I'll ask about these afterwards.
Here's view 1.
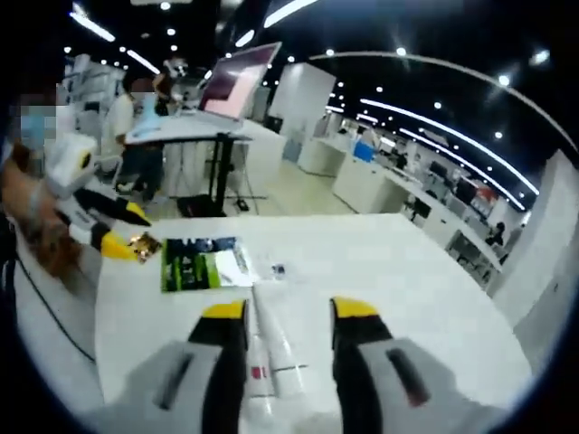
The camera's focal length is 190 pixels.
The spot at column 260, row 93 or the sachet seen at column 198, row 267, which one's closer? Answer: the sachet seen at column 198, row 267
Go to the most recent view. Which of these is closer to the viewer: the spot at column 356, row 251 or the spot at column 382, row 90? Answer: the spot at column 356, row 251
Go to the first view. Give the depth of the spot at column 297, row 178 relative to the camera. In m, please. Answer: 3.16 metres
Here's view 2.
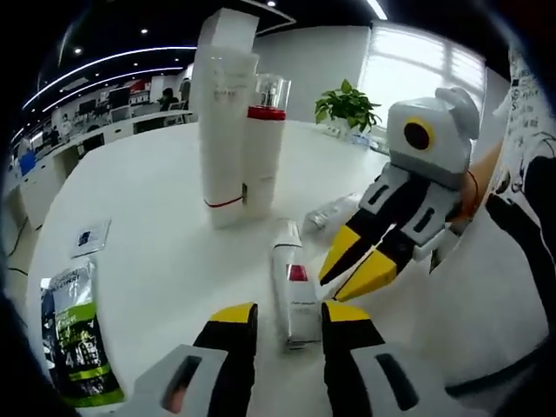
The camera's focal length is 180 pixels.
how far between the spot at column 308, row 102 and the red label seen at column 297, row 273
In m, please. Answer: 2.90 metres
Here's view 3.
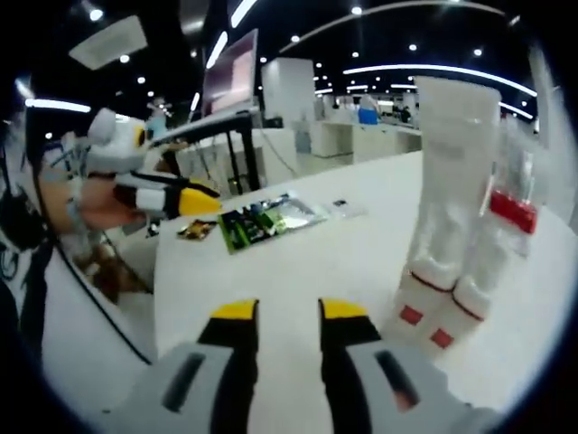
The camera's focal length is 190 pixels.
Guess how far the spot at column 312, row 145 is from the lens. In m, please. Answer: 3.49 metres
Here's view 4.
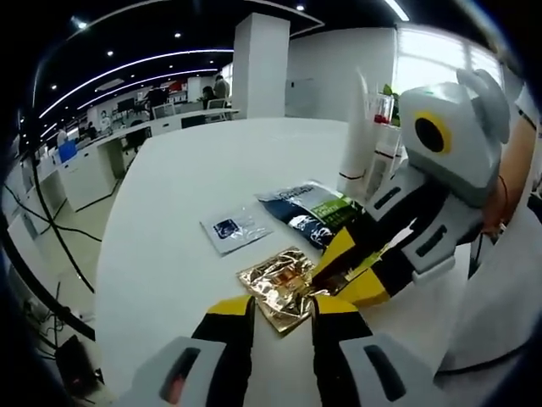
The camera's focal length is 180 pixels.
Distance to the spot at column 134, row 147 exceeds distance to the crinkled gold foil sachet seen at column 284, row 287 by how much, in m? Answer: 1.89 metres
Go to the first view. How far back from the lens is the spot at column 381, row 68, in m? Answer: 2.57 metres
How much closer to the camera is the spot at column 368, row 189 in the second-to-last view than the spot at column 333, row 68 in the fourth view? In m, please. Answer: 1.71 metres
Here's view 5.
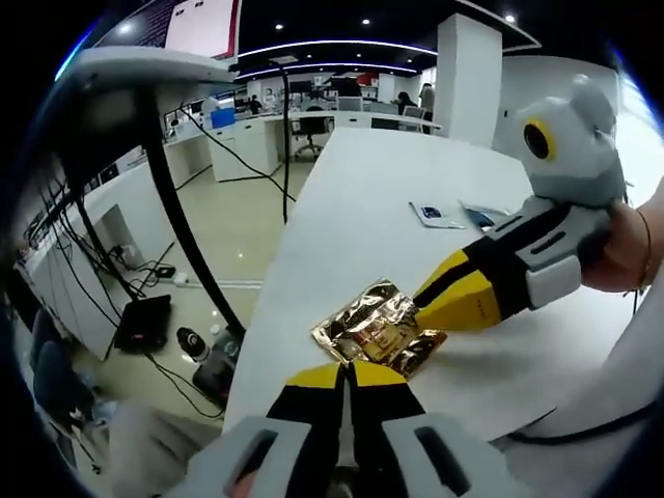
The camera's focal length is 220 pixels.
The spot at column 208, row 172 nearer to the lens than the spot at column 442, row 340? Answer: no
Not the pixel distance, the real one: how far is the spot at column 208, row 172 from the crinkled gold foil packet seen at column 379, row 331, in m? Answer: 3.67 metres
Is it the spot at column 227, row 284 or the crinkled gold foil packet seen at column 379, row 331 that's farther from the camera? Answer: the spot at column 227, row 284
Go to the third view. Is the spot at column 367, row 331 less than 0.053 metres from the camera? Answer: no
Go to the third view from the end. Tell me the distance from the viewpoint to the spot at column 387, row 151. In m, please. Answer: 2.18 metres
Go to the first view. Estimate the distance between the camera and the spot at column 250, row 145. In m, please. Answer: 1.73 metres
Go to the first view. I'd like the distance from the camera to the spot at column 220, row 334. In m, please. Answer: 0.07 metres
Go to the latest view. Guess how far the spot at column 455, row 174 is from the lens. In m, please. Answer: 0.40 metres
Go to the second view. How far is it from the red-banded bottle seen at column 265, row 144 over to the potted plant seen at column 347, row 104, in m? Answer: 0.96 metres
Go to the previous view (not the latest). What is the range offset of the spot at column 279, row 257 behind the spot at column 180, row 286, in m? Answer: 0.04 metres
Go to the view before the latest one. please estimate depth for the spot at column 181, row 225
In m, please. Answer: 0.18 metres
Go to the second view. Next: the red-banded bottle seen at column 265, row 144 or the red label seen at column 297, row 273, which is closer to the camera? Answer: the red label
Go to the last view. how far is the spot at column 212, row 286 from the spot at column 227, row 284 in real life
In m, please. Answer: 0.73 metres
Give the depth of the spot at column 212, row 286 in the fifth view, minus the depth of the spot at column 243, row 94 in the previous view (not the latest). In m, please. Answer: -1.77 metres
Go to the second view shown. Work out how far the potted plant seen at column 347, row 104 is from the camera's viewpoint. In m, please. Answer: 0.85 metres
